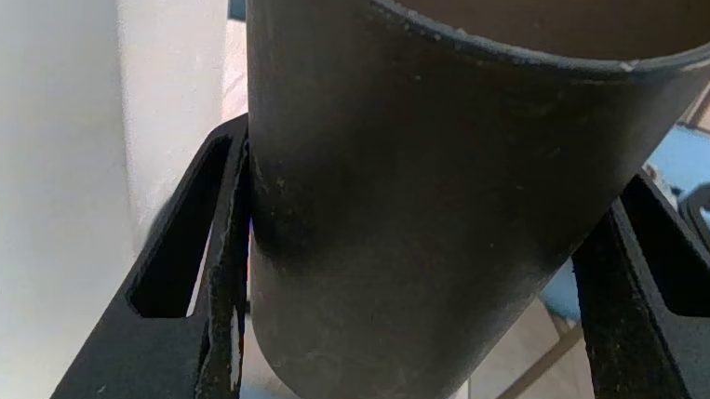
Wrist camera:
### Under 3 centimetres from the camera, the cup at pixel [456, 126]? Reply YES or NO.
NO

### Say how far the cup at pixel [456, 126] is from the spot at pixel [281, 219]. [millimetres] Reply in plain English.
The cup at pixel [456, 126] and the spot at pixel [281, 219] are 42 millimetres apart.

